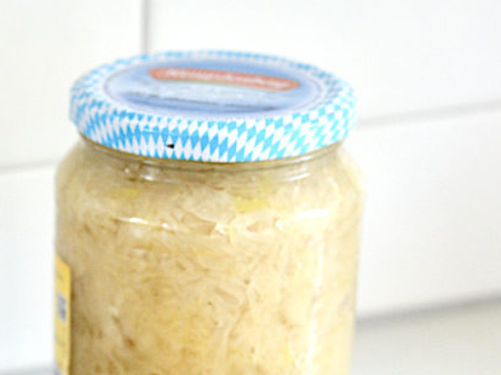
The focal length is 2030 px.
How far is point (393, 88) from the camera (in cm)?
76.3
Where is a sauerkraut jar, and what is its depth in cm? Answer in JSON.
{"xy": [200, 253], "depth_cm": 60.1}
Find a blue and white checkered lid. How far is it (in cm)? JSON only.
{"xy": [212, 105], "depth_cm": 60.9}
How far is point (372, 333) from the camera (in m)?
0.798
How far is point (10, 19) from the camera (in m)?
0.700
